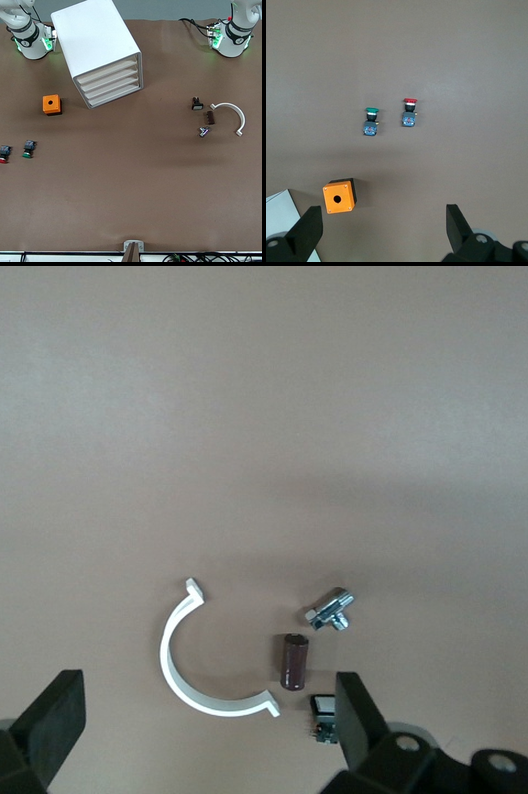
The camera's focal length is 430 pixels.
Figure out the distance from the fingertips to the white curved clip at 175,681. In mm, please. A rough figure will do. 364
